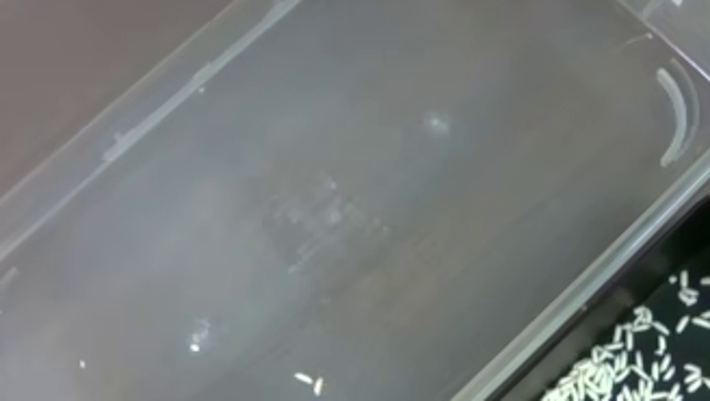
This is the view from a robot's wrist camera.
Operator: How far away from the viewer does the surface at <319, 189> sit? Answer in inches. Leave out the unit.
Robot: 10.7
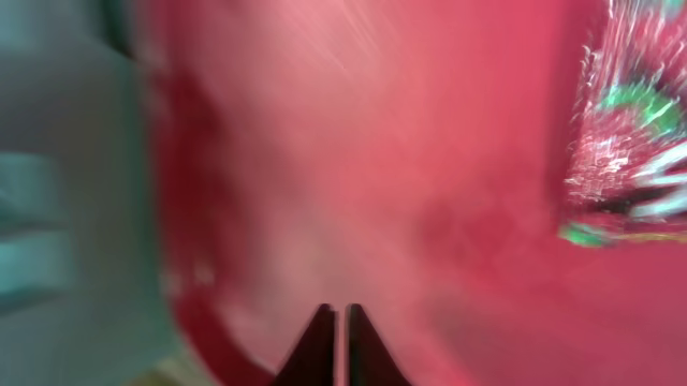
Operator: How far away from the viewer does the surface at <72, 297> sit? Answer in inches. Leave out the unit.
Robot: 6.0
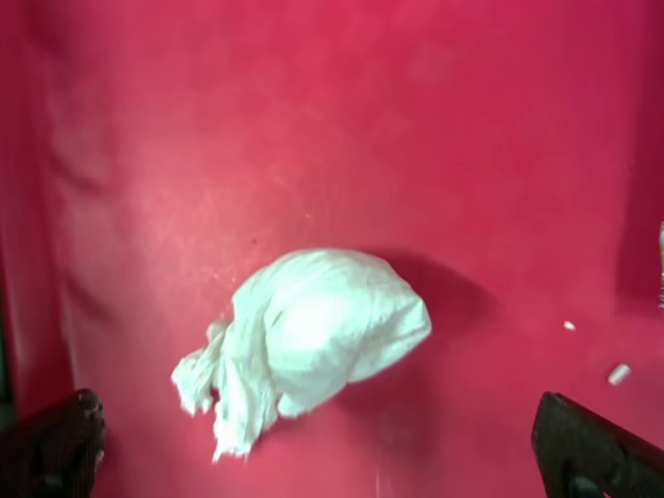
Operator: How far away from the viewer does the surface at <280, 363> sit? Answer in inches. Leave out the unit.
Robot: 4.6
